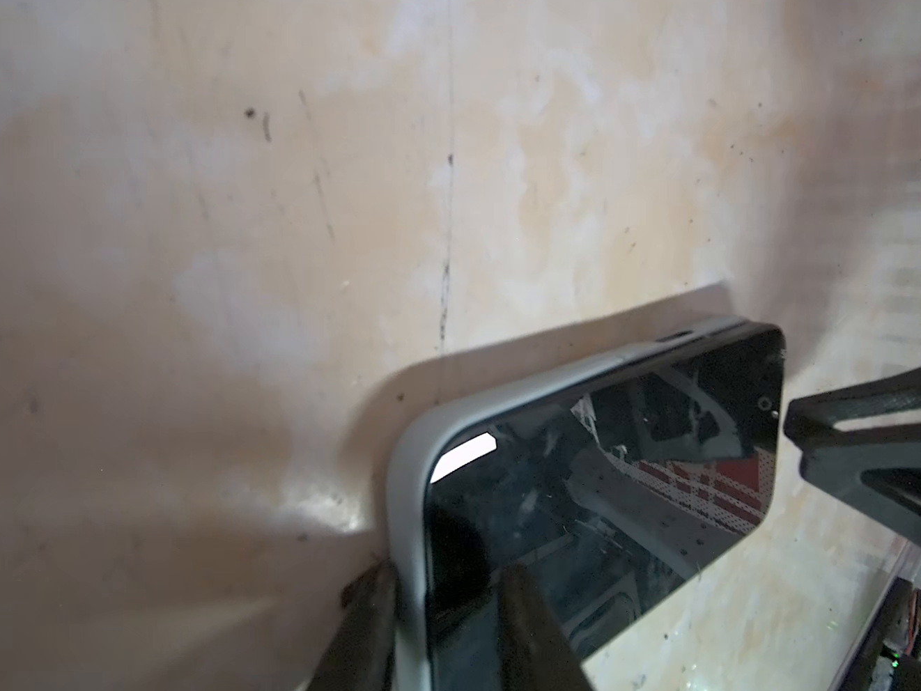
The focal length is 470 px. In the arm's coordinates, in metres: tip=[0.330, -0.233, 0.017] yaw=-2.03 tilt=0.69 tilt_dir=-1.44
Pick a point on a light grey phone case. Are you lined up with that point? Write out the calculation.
Light grey phone case: pixel (409, 492)
Spot straight below the gripper: (442, 598)
Offset right in the image ~ -0.007 m
Offset up in the image ~ 0.022 m
Image right, in the arm's axes = (cos(yaw), sin(yaw)) = (cos(-2.03), sin(-2.03)) = (-0.443, -0.896)
Image up, in the arm's axes = (-sin(yaw), cos(yaw)) = (0.896, -0.443)
Move = offset right * image right + offset up * image up = -0.007 * (-0.443, -0.896) + 0.022 * (0.896, -0.443) = (0.023, -0.003) m
Target = tip + move = (0.330, -0.233) + (0.023, -0.003) = (0.353, -0.236) m
Length of the move = sqrt(0.023**2 + (-0.003)**2) = 0.023 m
Lined up (within 0.02 m)? 0.023 >= 0.02, so no
